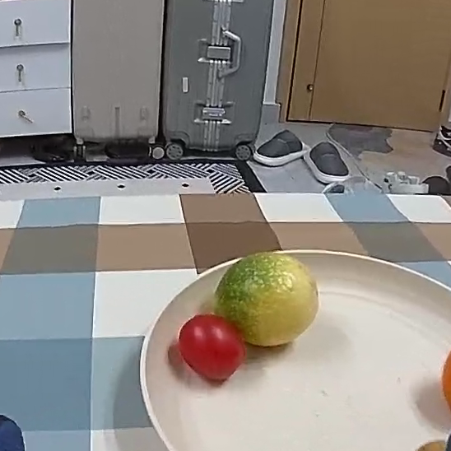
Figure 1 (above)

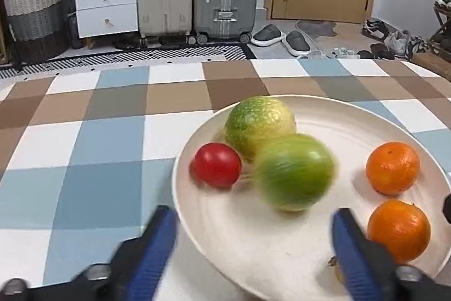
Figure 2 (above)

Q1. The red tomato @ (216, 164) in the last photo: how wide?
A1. Roughly 3.4cm.

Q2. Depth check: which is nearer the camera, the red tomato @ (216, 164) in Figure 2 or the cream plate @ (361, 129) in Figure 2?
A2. The red tomato.

